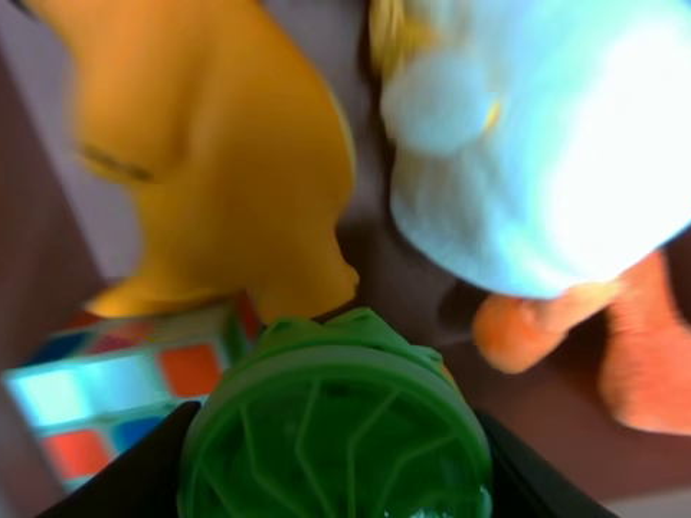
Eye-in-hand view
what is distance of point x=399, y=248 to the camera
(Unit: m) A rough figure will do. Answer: 0.17 m
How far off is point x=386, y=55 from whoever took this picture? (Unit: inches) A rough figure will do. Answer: 5 in
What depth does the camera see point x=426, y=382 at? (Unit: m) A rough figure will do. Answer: 0.07 m
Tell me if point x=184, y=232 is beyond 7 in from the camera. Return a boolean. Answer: False
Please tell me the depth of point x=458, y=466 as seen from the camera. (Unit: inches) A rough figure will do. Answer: 3 in
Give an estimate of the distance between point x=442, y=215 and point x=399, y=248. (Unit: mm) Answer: 55 mm
